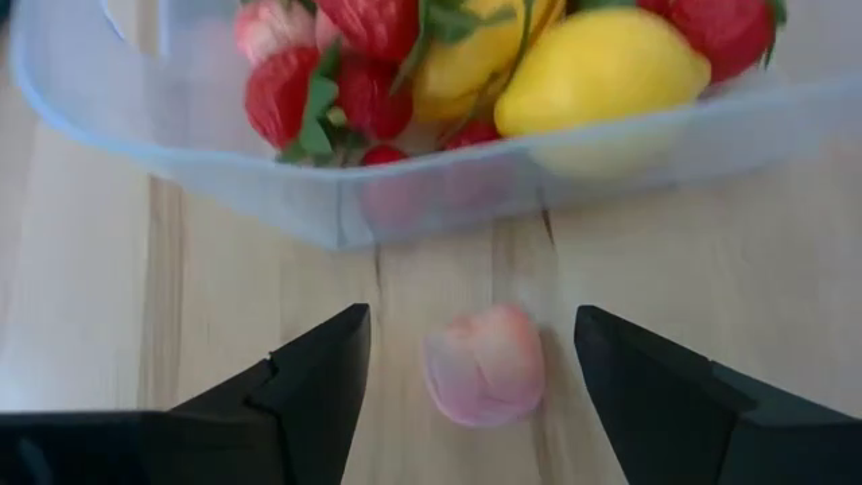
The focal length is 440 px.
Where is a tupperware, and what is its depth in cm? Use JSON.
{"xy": [148, 105], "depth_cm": 15.9}
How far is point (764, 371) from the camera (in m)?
0.13
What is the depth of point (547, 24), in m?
0.13
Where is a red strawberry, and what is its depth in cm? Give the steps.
Position in the image: (379, 112)
Edges: (339, 97), (411, 101)
Apparent size = sqrt((411 - 339)**2 + (101 - 97)**2) = 72 px
Actual size ~ 1.9 cm
Distance = focal length * actual size / apparent size = 440 * 1.9 / 72 = 11.6 cm
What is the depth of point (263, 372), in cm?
6.9
